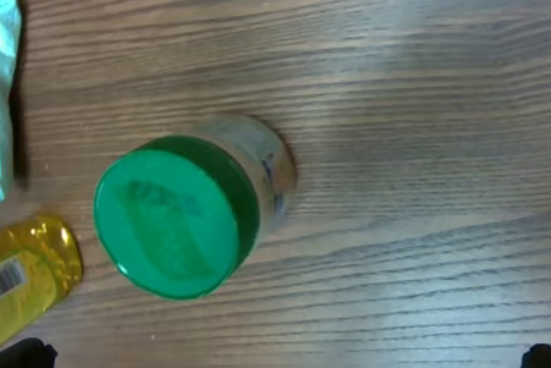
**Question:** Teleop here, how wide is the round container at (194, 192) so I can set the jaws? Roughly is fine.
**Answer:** 6 cm

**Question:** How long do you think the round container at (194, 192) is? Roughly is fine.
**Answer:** 10 cm

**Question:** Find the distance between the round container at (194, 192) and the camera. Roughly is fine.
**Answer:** 18 cm

